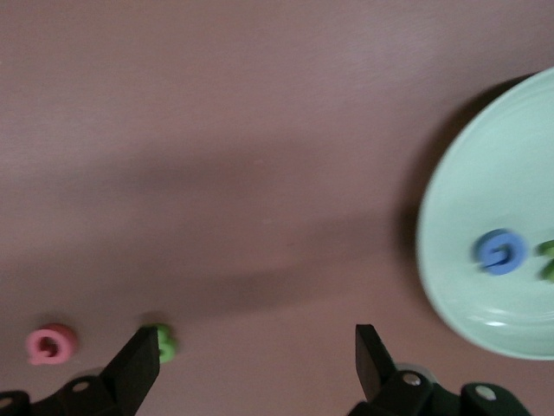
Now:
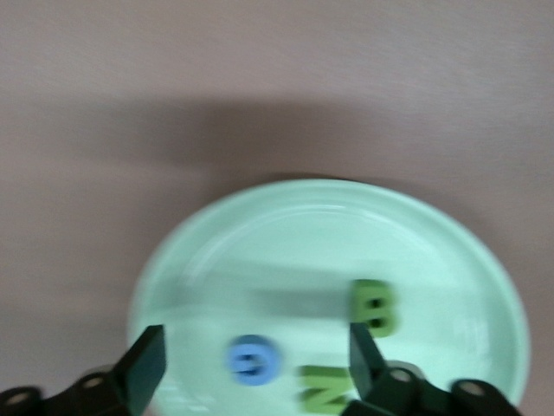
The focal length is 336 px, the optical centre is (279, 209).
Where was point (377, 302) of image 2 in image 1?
out of view
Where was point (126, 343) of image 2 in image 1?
[382, 280]
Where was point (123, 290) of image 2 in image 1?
[375, 232]
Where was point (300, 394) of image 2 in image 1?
[541, 270]
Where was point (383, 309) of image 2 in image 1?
out of view
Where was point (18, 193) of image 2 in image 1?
[276, 175]
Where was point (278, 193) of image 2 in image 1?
[518, 94]
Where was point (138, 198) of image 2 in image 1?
[382, 146]
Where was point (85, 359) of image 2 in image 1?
[345, 308]
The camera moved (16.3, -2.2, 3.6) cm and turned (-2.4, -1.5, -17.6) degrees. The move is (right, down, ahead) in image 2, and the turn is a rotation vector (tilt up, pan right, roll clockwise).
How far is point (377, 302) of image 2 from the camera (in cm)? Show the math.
Same point in image 1: out of view, so can't triangulate
Depth ≈ 17.6 cm
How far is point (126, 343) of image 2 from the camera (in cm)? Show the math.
Same point in image 1: (382, 280)
Lens distortion: small
Without the rotation = (382, 280) rotated by (2.4, 1.5, 17.6) degrees = (366, 295)
Parallax in x = 366 - 126 = 240 px
Pixels from centre = 366 - 279 = 87 px
Depth = (focal length * move right - pixels from centre * move ahead) / parallax = (336 * 16.3 - 87 * 3.6) / 240 = (5476.8 - 313.2) / 240 = 5163.6 / 240 = 21.5 cm
